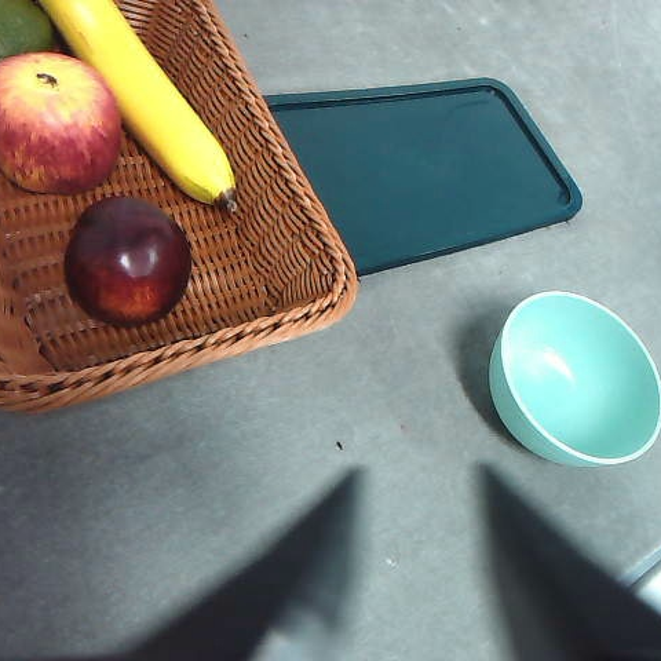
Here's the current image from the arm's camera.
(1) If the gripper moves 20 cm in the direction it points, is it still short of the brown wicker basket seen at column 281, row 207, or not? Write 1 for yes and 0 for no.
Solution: 1
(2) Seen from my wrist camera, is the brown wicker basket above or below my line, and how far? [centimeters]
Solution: Up 0.8 cm
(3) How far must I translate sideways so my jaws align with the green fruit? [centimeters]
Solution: Left 23.6 cm
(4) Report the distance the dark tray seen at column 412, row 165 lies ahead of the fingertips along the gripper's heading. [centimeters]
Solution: Approx. 41.9 cm
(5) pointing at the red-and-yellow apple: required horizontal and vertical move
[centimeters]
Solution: Left 19.2 cm, up 6.0 cm
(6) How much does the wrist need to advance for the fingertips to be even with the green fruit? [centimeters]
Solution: Approx. 28.1 cm
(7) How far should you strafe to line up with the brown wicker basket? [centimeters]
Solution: Left 8.8 cm
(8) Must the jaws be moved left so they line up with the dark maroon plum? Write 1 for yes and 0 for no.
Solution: 1
